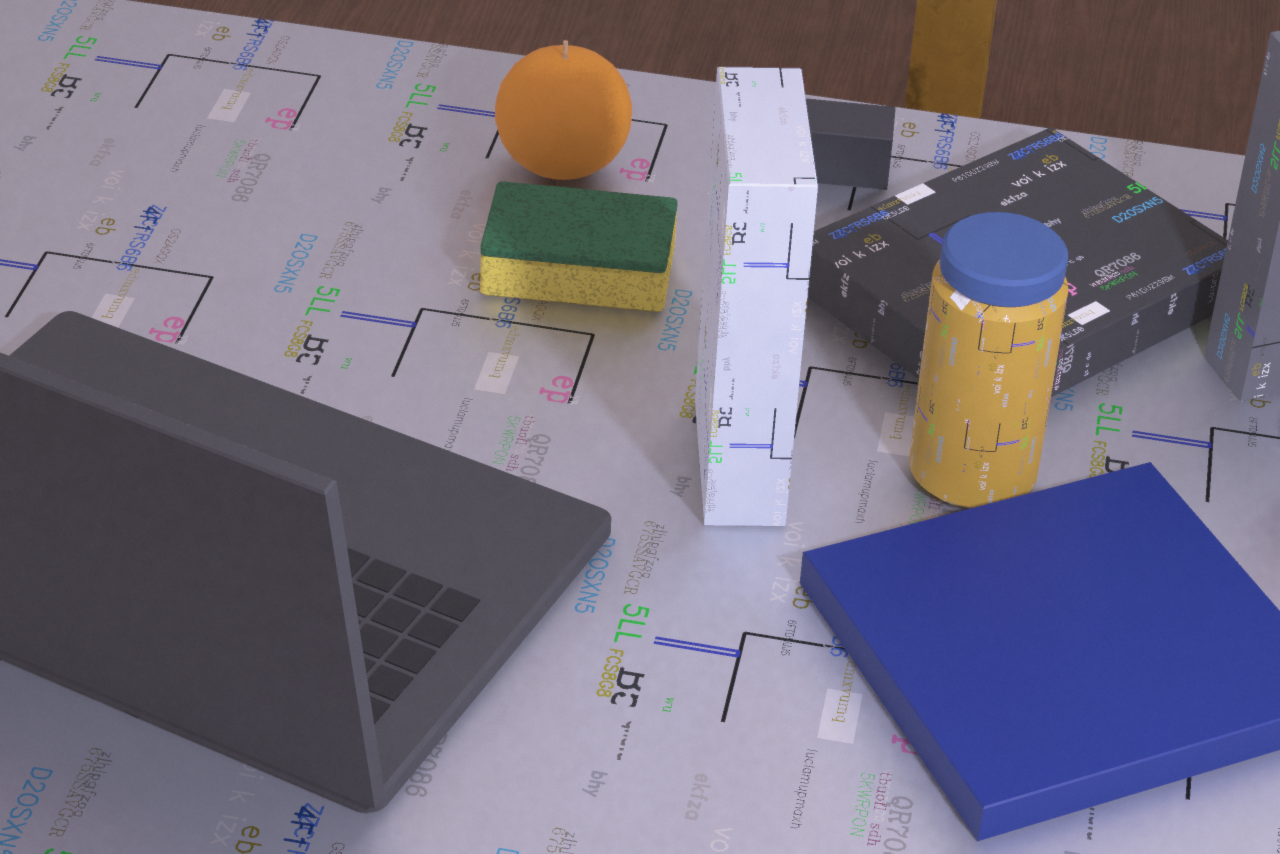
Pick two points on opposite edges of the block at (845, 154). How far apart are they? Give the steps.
Actual size: about 4.5 cm
Endpoints: (842, 185), (850, 103)
Apparent size = sqrt((850 - 842)^2 + (185 - 103)^2) = 82 px
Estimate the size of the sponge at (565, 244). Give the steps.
Actual size: about 9.6 cm
Endpoints: (483, 237), (672, 255)
Apparent size = sqrt((672 - 483)^2 + (255 - 237)^2) = 190 px
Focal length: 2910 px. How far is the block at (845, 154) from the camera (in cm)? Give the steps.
Depth = focal length * actual size / apparent size = 2910 * 4.5 / 82 = 159.7 cm
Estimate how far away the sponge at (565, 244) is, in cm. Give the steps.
Depth = focal length * actual size / apparent size = 2910 * 9.6 / 190 = 147.0 cm
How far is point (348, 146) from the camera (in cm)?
158.2
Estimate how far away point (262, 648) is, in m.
1.15
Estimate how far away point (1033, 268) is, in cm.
128.8
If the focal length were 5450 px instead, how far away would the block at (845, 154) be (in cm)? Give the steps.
Depth = focal length * actual size / apparent size = 5450 * 4.5 / 82 = 299.1 cm
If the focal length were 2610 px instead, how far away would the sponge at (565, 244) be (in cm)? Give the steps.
Depth = focal length * actual size / apparent size = 2610 * 9.6 / 190 = 131.9 cm
